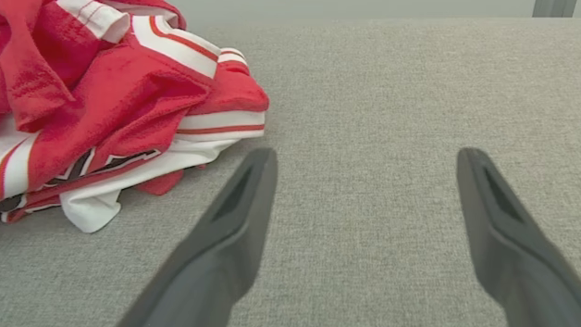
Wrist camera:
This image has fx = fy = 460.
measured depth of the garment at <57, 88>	23.7 cm
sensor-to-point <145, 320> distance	6.9 cm
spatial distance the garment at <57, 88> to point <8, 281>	9.9 cm
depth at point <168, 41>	25.7 cm
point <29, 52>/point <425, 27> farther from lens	point <425, 27>
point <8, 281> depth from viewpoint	24.4 cm
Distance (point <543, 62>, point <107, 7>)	31.8 cm
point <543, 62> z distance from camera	34.1 cm
